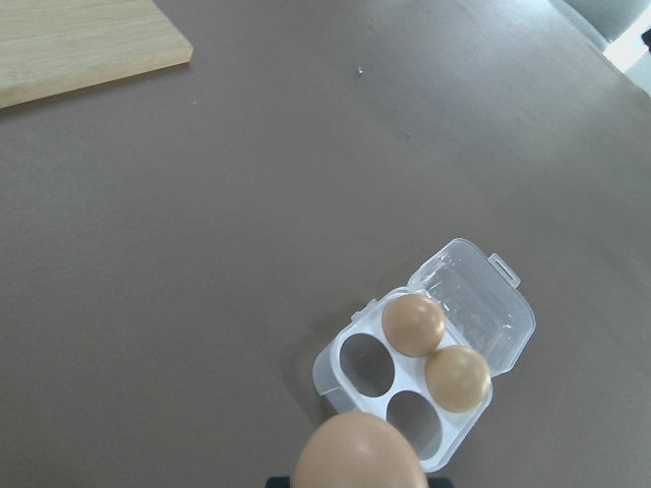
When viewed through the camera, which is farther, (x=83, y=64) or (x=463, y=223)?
(x=463, y=223)

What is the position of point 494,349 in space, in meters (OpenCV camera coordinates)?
(0.143, 0.087, 0.400)

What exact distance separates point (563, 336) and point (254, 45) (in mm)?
424

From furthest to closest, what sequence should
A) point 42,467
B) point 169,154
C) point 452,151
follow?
point 452,151, point 169,154, point 42,467

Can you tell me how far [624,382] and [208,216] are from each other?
423 mm

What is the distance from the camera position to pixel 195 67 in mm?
431

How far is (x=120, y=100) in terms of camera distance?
372 millimetres

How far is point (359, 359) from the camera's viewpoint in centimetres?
33.7

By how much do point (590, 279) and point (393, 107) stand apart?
29.6cm

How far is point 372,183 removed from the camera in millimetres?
455

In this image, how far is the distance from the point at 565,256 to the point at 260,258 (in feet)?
1.21

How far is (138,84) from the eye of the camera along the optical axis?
389 millimetres

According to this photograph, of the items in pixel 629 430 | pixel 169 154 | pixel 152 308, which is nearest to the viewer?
pixel 152 308

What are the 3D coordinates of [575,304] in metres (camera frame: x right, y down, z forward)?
(0.260, 0.060, 0.494)

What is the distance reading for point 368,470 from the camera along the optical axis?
0.466 ft

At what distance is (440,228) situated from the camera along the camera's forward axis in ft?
1.52

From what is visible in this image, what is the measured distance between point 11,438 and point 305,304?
188 millimetres

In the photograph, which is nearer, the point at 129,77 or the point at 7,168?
the point at 7,168

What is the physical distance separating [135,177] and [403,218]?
9.31 inches

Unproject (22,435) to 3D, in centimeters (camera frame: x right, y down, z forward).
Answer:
(-14.9, 9.3, 23.1)

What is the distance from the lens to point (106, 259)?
11.70 inches

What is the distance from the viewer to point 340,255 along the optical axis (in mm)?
386

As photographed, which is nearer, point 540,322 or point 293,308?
point 293,308
